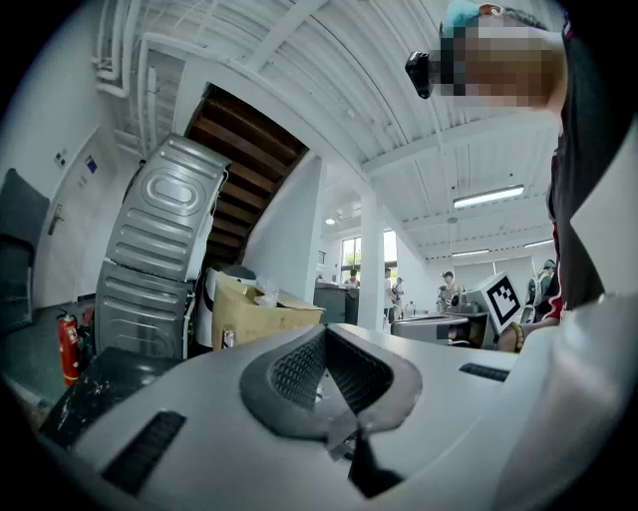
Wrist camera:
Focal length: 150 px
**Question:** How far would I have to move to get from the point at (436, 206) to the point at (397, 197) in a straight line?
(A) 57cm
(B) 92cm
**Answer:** B

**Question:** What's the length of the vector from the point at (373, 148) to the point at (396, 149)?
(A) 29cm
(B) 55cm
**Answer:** A

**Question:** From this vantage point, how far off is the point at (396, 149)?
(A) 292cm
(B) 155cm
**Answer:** B

